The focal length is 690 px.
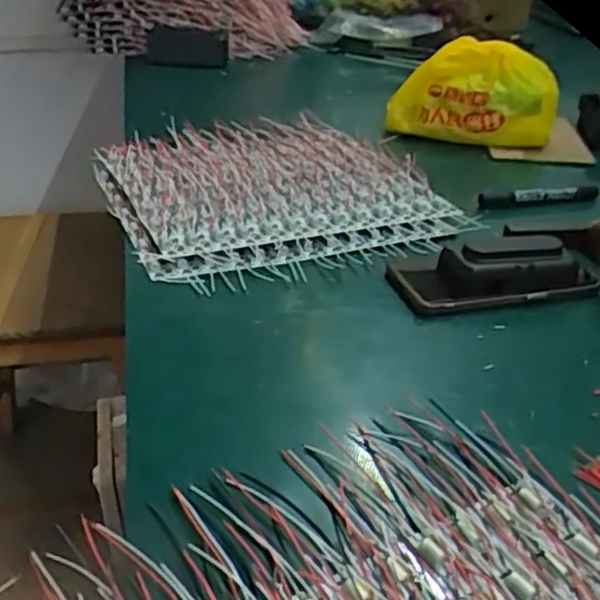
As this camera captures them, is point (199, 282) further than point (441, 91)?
No

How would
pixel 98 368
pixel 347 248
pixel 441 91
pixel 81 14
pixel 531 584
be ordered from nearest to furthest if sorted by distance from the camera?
pixel 531 584 < pixel 347 248 < pixel 441 91 < pixel 81 14 < pixel 98 368

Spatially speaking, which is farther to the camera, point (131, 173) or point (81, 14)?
point (81, 14)

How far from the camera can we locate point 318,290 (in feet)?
1.814

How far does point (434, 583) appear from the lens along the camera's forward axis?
1.021 feet

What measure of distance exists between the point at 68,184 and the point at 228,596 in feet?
3.959

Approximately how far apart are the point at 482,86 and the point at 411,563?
25.65 inches

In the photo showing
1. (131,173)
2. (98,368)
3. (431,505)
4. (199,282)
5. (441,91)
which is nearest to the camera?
(431,505)

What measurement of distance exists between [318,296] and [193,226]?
12.9cm

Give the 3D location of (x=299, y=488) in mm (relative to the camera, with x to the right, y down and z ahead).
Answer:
(0, 99, 361)

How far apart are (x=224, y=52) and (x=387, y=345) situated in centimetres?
77.3

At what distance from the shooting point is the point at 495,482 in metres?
0.365

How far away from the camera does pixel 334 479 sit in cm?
36.7

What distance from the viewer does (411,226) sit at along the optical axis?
62.7cm

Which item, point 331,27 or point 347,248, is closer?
point 347,248

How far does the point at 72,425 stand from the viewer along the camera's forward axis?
1.371 m

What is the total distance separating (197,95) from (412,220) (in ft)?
2.142

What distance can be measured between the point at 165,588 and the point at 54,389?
112.6 cm

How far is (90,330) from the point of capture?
843 millimetres

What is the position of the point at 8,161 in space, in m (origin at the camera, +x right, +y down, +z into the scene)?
(-0.585, -0.279, 1.386)

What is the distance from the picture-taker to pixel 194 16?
3.765ft

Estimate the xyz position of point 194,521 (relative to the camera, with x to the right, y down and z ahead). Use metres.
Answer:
(-0.051, 0.107, 0.332)

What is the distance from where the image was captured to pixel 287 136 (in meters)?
0.791
